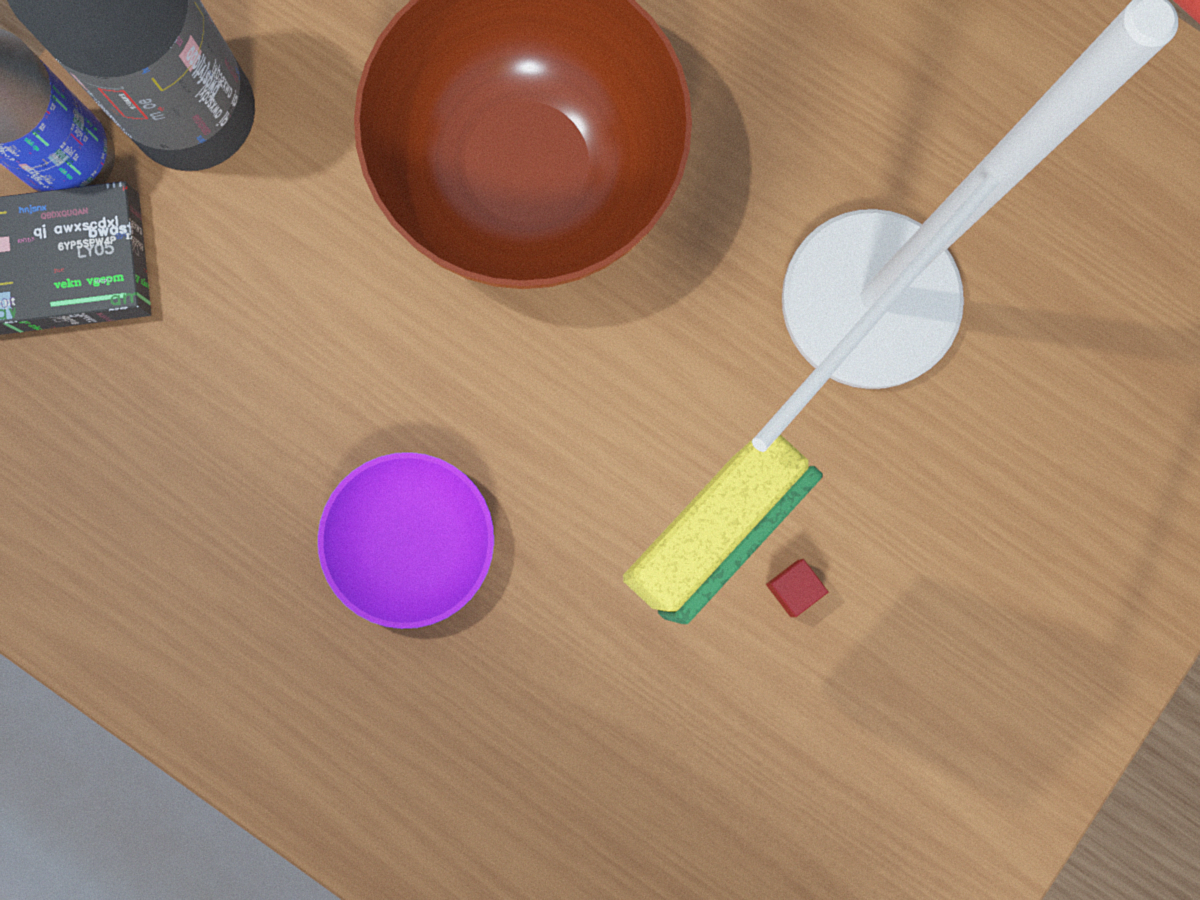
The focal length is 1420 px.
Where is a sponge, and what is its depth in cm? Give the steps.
Position in the image: (721, 529)
Edge pixels: (650, 605), (795, 448)
Size in the image = sqrt((795 - 650)^2 + (605 - 448)^2) = 214 px
Actual size ≈ 7.6 cm
Distance = focal length * actual size / size in the image = 1420 * 7.6 / 214 = 50.4 cm
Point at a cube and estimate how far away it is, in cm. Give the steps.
Position in the image: (797, 588)
Edge pixels: (783, 570), (810, 606)
Size in the image = sqrt((810 - 783)^2 + (606 - 570)^2) = 45 px
Actual size ≈ 2.5 cm
Distance = focal length * actual size / size in the image = 1420 * 2.5 / 45 = 78.9 cm
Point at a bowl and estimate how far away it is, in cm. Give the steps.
Position in the image: (405, 540)
Edge pixels: (318, 540), (492, 540)
Size in the image = 492 - 318 = 174 px
Actual size ≈ 9.6 cm
Distance = focal length * actual size / size in the image = 1420 * 9.6 / 174 = 78.3 cm
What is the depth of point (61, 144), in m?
0.762
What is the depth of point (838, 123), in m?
0.848
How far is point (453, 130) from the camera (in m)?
0.835
